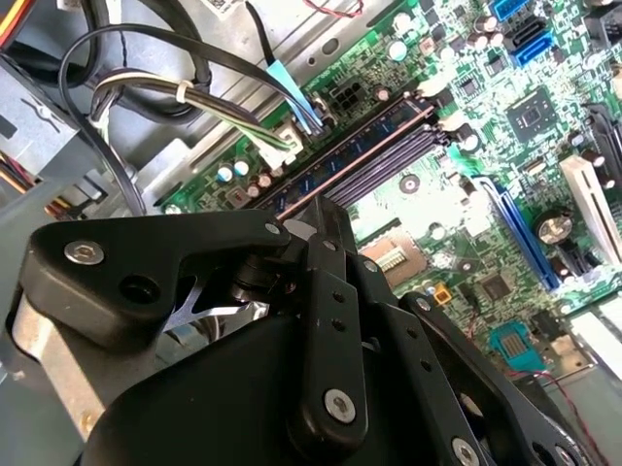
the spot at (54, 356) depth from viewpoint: 65 mm.
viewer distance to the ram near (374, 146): 171 mm.
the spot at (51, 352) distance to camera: 66 mm.
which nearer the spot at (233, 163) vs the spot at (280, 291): The spot at (280, 291).
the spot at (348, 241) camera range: 136 mm.
